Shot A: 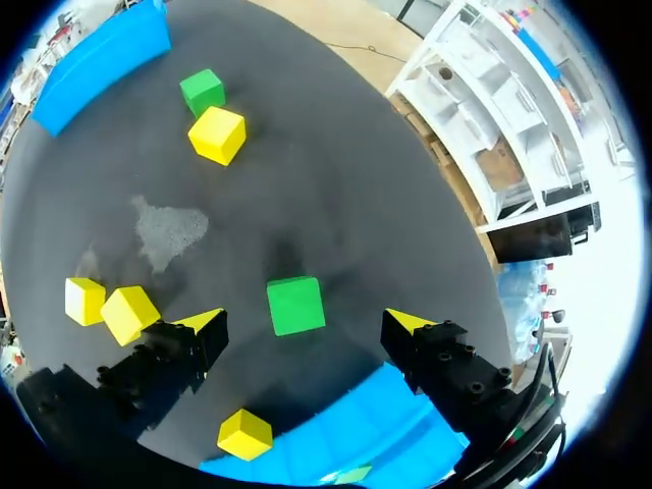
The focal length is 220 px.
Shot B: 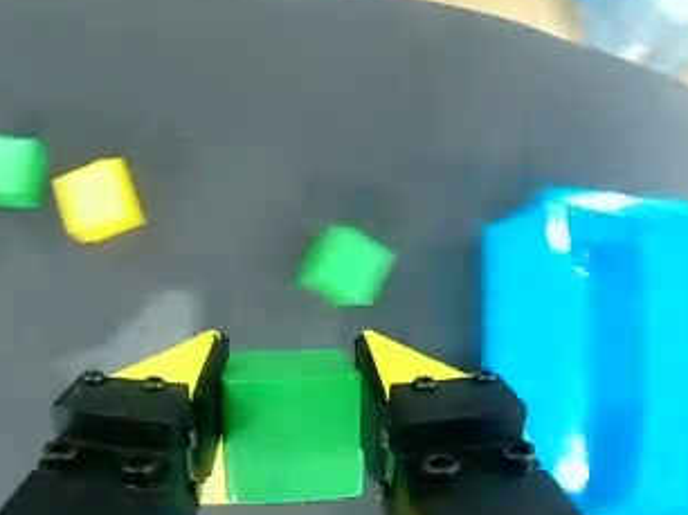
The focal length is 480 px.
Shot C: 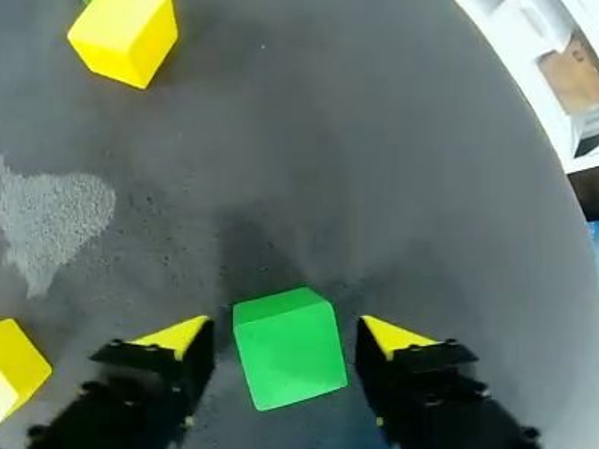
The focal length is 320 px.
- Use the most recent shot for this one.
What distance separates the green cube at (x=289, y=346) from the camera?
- 0.087 m
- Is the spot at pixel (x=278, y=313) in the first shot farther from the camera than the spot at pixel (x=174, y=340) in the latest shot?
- yes
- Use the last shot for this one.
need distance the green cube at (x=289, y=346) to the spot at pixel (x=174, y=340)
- 0.033 m
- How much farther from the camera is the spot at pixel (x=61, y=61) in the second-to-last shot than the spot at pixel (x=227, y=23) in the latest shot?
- 0.116 m
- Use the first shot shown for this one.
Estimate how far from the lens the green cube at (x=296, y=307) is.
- 0.117 m
